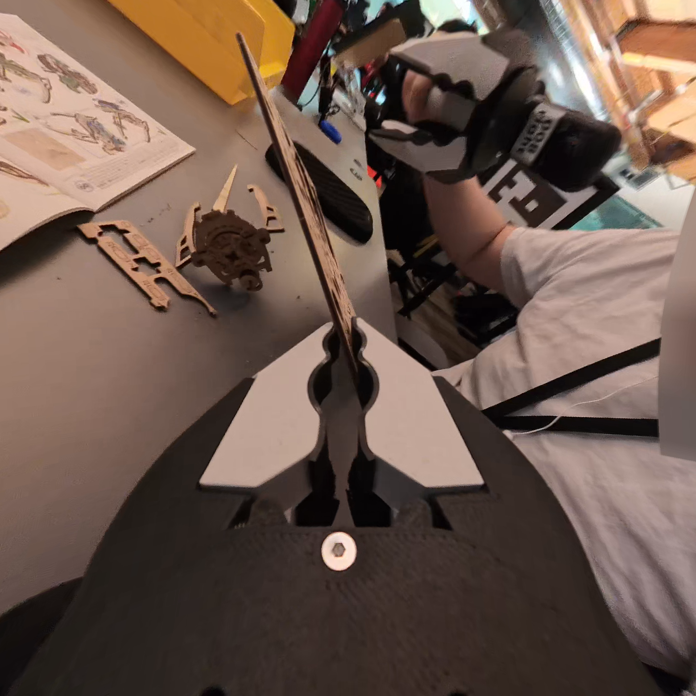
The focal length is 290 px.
For this image, is the camera closer to the point at (480, 153) or not, when compared with the wooden parts sheet located at (301, 195)? Reply YES or NO.
Answer: NO
The point at (252, 238) or the point at (559, 403): which one is nearer the camera?
Answer: the point at (252, 238)
Is the distance from the camera to the point at (66, 149) smaller than the distance from the camera to the point at (623, 89)? Reply YES or NO.
Answer: YES
How far is the point at (510, 96) from me, looking through this camera? [mm]
Answer: approx. 228 mm
What is the Euclidean distance between the wooden parts sheet located at (301, 195) and the point at (252, 238)? [mm]
Answer: approx. 81 mm
How far is the point at (66, 149) to the point at (480, 153)? [mm]
Answer: approx. 311 mm
What's the range from the camera to the point at (305, 8)? [mm]
Answer: approx. 1393 mm
